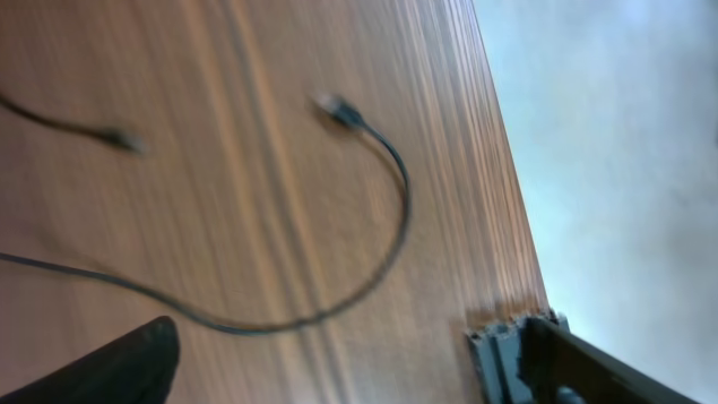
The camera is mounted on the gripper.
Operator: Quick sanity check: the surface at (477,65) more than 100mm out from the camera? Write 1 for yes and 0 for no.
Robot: 1
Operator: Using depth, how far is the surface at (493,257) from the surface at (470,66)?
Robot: Approximately 124mm
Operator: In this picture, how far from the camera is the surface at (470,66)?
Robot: Approximately 235mm
